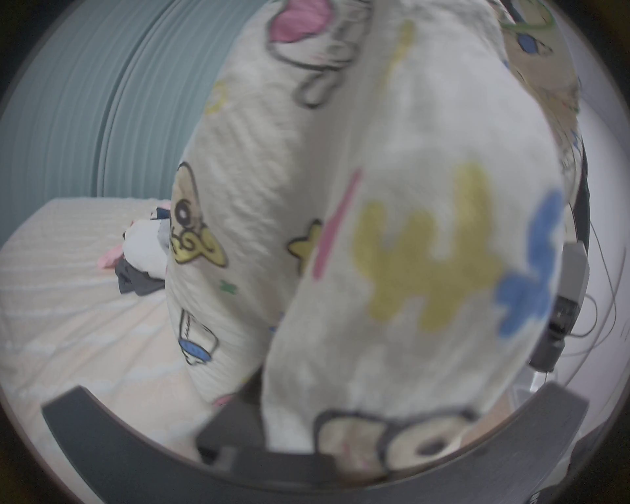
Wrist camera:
How far from the camera would you say the spot at pixel <157, 247> is, in inches? -> 10 in.
